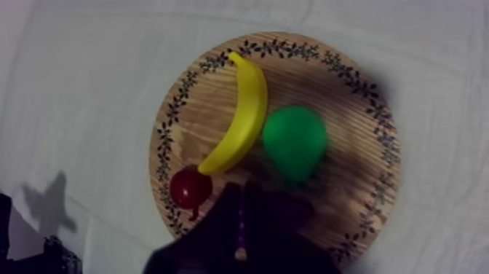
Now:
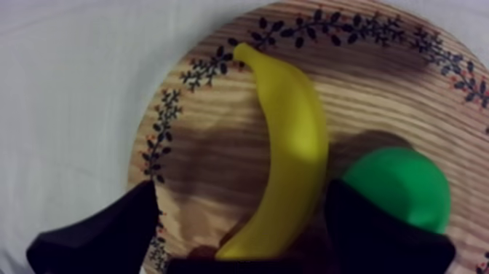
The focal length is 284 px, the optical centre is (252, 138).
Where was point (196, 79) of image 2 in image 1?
[207, 67]
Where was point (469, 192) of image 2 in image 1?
[354, 148]
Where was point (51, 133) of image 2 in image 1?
[103, 90]
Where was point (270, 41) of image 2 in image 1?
[248, 53]
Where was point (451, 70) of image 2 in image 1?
[344, 75]
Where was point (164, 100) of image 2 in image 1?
[188, 76]
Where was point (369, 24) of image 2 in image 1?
[300, 48]
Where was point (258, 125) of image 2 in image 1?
[235, 95]
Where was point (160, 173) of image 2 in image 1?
[177, 116]
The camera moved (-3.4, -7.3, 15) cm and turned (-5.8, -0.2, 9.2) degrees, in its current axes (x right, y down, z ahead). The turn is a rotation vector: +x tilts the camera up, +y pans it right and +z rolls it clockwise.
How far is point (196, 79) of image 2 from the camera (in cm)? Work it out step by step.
In image 1: (207, 67)
Lens distortion: small
Without the rotation = (207, 67) rotated by (5.8, 0.2, -9.2) degrees = (193, 44)
Shift in y = 44 − 79 = -35 px
Pixels from centre = 44 − 138 = -94 px
Depth = (focal length × move down − pixels from centre × move ahead) / shift = (284 × (-7.3) − (-94) × 15) / (-35) = (-2073.2 − (-1410)) / (-35) = -663.2 / (-35) = 18.9 cm
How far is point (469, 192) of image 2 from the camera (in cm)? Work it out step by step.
In image 1: (354, 148)
Lens distortion: too large to triangulate
Depth ≈ 14.5 cm
